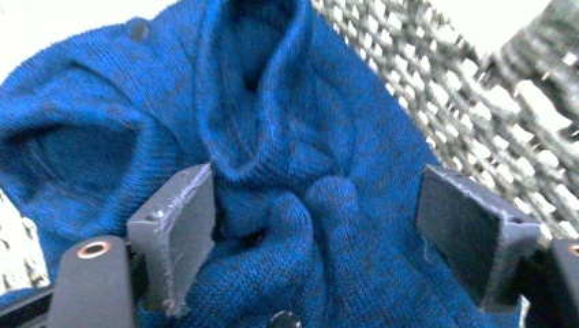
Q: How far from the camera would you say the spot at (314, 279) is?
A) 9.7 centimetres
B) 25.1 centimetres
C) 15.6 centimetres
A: A
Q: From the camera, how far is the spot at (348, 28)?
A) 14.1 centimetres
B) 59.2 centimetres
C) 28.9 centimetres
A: A
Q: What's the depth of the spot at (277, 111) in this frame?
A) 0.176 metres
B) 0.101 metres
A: B
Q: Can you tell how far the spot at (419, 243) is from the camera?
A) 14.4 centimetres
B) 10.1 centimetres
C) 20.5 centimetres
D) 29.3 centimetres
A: B
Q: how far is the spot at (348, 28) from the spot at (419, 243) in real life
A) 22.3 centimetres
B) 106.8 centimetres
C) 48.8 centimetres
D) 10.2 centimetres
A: D
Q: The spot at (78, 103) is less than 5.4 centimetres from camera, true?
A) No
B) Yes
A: A
